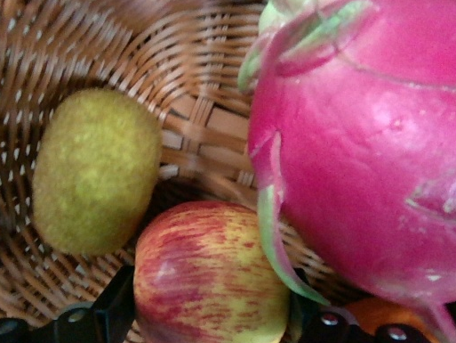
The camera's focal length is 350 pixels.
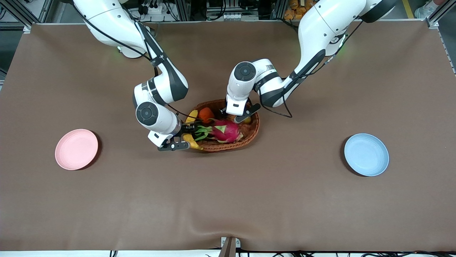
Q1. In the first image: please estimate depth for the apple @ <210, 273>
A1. 4.8 inches

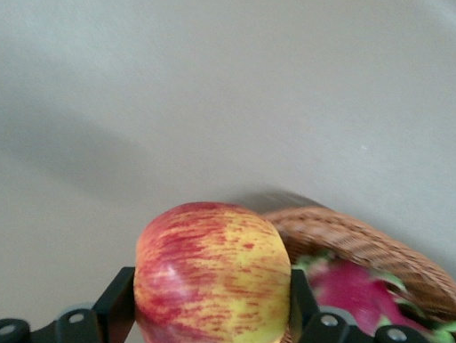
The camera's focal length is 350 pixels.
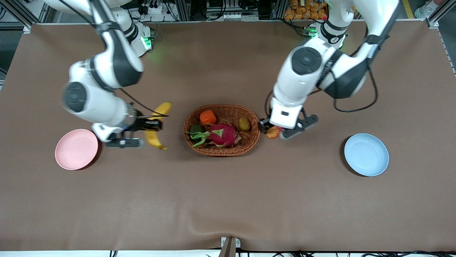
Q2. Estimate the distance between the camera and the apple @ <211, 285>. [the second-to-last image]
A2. 4.8 inches

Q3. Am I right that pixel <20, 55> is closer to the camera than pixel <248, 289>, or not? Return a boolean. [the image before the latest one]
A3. false

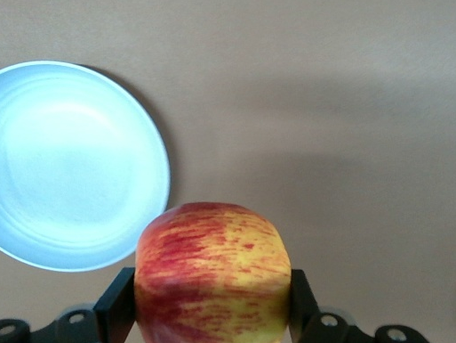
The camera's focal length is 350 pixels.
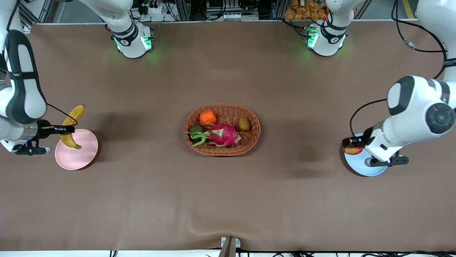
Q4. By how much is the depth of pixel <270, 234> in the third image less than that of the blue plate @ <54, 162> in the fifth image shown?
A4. 7.5 inches

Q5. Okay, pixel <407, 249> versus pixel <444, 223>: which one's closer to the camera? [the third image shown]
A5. pixel <407, 249>

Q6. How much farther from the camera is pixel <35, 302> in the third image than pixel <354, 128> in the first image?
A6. 13.1 inches

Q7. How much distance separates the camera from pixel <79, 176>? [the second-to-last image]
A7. 13.2 inches

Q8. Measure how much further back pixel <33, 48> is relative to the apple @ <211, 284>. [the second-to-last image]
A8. 7.3 inches

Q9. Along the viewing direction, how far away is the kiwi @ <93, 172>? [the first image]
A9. 4.8 inches

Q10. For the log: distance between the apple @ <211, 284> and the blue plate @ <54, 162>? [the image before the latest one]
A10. 10.6 inches

